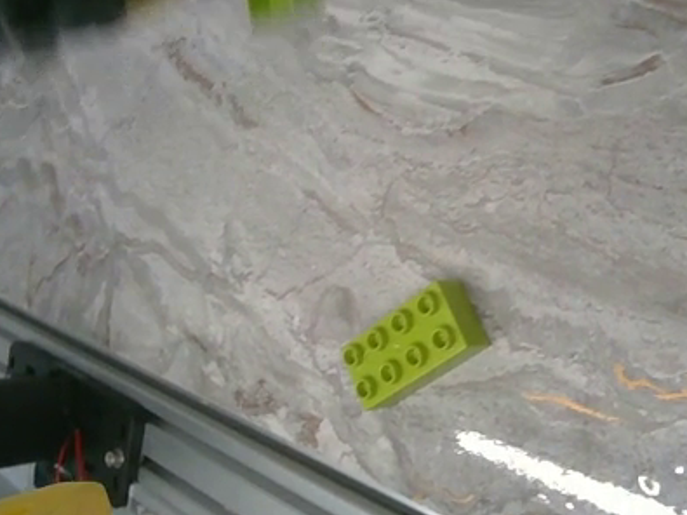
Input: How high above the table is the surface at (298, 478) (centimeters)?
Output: 0.0 centimeters.
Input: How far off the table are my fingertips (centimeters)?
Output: 17.5 centimeters.
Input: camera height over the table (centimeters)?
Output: 25.1 centimeters.
